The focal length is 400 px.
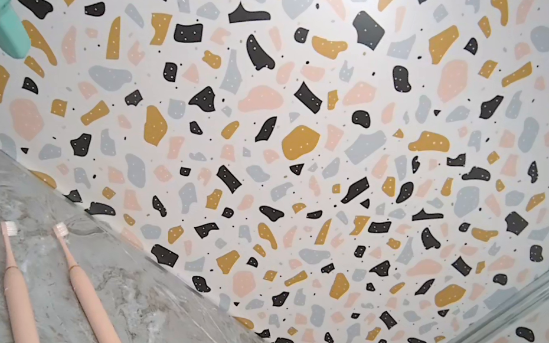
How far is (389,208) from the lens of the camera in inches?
32.50

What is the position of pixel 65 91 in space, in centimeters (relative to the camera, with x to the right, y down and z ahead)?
(-33.2, -11.8, 60.1)

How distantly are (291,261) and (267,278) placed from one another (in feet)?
0.199

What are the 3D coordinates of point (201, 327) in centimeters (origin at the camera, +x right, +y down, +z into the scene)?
(-13.1, 26.0, 66.8)

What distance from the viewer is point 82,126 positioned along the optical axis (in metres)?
0.625

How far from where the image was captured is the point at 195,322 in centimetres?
66.7

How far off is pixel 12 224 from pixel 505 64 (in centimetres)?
81.0

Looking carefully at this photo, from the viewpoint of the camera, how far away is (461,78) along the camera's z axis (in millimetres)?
768

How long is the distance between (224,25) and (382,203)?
431mm

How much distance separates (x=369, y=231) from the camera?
0.835 m

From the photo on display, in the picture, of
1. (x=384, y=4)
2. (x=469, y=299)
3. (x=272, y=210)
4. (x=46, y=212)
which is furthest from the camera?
(x=469, y=299)

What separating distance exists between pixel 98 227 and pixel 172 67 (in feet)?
0.915

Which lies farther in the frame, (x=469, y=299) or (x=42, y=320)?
(x=469, y=299)

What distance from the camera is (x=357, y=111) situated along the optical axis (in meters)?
0.739

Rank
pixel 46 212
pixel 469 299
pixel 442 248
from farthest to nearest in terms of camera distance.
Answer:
pixel 469 299 > pixel 442 248 > pixel 46 212

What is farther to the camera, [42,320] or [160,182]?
[160,182]

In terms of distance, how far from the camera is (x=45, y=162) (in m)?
0.629

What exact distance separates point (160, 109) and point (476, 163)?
0.594 m

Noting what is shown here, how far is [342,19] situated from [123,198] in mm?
452

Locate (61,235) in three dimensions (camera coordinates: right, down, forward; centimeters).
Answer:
(-30.6, 8.5, 52.0)

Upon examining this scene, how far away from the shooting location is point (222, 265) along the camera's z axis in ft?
2.577

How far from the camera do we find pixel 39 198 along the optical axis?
564mm

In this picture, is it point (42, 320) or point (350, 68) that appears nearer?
point (42, 320)
